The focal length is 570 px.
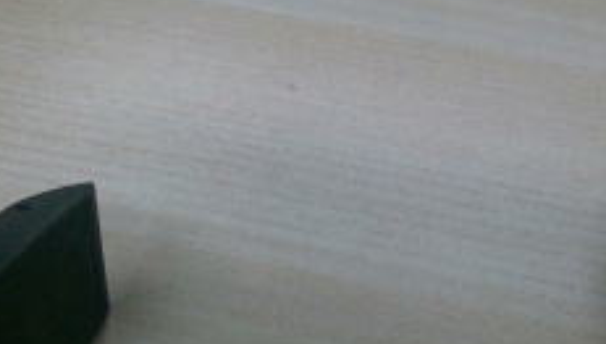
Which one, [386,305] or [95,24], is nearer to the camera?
[386,305]

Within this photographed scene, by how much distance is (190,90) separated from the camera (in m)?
0.144

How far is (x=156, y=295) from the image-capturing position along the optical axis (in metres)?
0.120

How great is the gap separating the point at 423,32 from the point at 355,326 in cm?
8.0

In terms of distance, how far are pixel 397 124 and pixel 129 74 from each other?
0.069 metres

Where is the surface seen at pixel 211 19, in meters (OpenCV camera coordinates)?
(-0.025, -0.041, 0.155)

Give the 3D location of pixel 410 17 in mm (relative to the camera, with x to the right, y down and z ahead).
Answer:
(29, -42, 154)

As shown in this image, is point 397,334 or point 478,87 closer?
point 397,334

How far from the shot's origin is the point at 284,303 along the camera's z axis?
0.389ft

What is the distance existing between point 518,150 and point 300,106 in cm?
5.4

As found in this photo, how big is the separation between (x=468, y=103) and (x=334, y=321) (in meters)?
0.064

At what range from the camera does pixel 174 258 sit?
124mm

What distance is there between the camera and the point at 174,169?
0.134m

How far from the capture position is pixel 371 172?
13.2 centimetres

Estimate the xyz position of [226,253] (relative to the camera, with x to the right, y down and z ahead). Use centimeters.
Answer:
(-1.6, 1.8, 12.4)

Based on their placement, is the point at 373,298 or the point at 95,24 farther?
the point at 95,24

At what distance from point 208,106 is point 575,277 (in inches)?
3.66

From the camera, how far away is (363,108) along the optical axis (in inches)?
5.53

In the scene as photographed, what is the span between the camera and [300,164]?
13.4cm

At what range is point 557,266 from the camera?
0.398 feet
